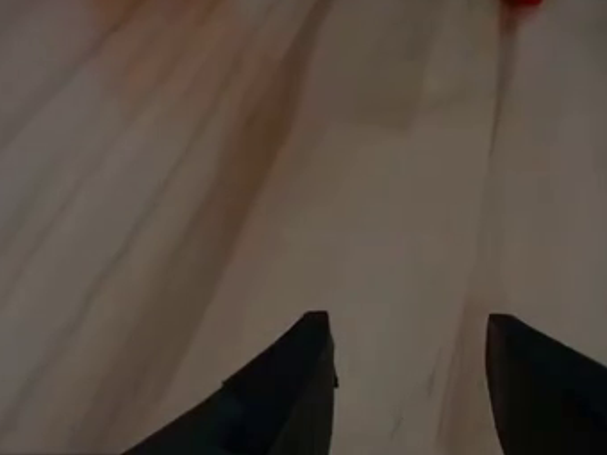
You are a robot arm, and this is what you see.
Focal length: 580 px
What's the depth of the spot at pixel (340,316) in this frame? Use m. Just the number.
0.253
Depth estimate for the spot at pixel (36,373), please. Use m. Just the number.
0.241
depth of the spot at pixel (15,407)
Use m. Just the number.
0.232
